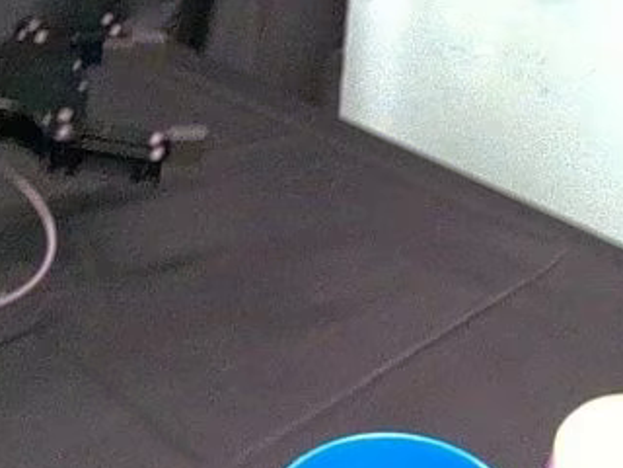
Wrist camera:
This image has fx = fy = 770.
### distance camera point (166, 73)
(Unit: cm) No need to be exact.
Point (166, 73) sits about 78 cm away.

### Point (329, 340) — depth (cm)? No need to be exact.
I'd estimate 42 cm.

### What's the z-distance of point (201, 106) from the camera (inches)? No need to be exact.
Around 28 in.

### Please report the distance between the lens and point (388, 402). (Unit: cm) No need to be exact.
About 37 cm from the camera.

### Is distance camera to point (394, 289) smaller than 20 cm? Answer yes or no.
no

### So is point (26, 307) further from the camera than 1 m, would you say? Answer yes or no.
no

